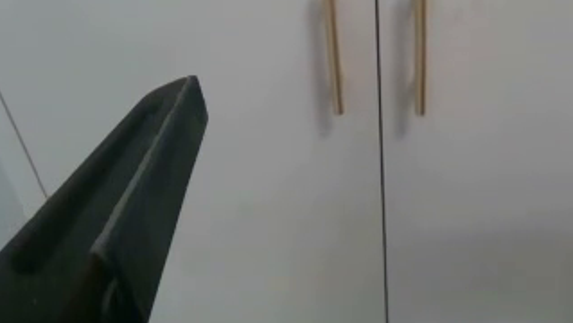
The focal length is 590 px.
Based on this photo, what's the distance between the surface at (246,198) and the double cabinet doors at (374,130)? Reply in plain English.
I get 17.7 cm.

Based on this photo, what's the distance between the surface at (482,38) and the surface at (354,259)? Reply in plain English.
I get 33.3 cm.

Based on this photo, what's the distance between the surface at (261,79) and the surface at (534,216)? Reply in plain English.
I get 34.8 cm.

Based on this photo, what's the distance between the surface at (484,90) and the surface at (390,76)? Reply in plain English.
I get 9.4 cm.

Of the two, the surface at (482,38) and the surface at (354,259), which is closest to the camera? Reply in plain English.
I'd say the surface at (482,38).

Say the depth of the double cabinet doors at (374,130). Reply in plain English.
Approximately 60.5 cm.

Could you estimate how far the surface at (390,76) is from the camera? Reply in plain English.
It's roughly 56.0 cm from the lens.

